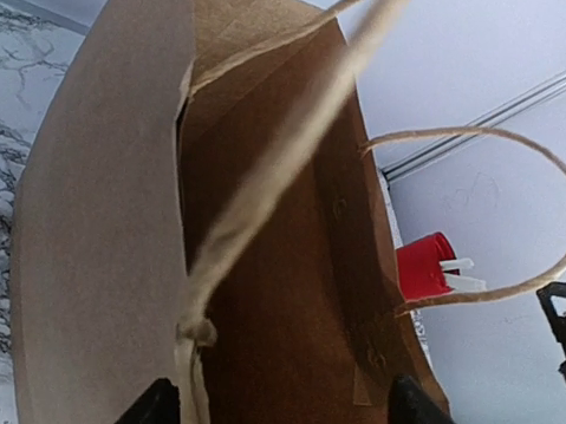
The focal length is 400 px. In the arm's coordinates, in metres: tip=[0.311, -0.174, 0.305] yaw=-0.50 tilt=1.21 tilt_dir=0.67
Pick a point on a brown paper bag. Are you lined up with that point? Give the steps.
Brown paper bag: pixel (118, 200)
Where the gripper would land if lowered vertically: (33, 396)
Error right in the picture ≈ -0.038 m (measured parallel to the ground, though from here the point appears right of the landing spot)
Error up in the picture ≈ 0.061 m
Picture right, in the arm's axes = (cos(yaw), sin(yaw)) = (cos(-0.50), sin(-0.50)) = (0.878, -0.479)
Picture up, in the arm's axes = (-sin(yaw), cos(yaw)) = (0.479, 0.878)
Move = error right × picture right + error up × picture up = -0.038 × (0.878, -0.479) + 0.061 × (0.479, 0.878) = (-0.004, 0.072) m
Target = tip + move = (0.311, -0.174) + (-0.004, 0.072) = (0.307, -0.102) m
Length of the move = √((-0.004)² + 0.072²) = 0.072 m
Lined up (within 0.02 m)? 0.072 ≥ 0.02, so no
